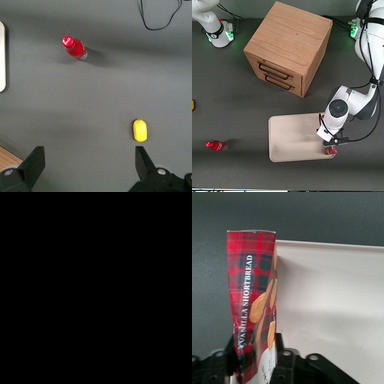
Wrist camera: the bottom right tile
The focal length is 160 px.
How far must I push the gripper forward so the fingertips line up with the tray at (338, 304)?
[A] 0.043 metres
[B] 0.069 metres
Answer:
B
I need to know whether the red cookie box at (252, 308) is less than 0.1 metres from the hand's fingertips.
[A] No
[B] Yes
Answer:
B
In the wrist camera image, what side-to-side and up-down translation aligns the tool tip with the tray at (338, 304)?
[A] right 0.118 metres / up 0.020 metres
[B] left 0.118 metres / up 0.020 metres
Answer:
A
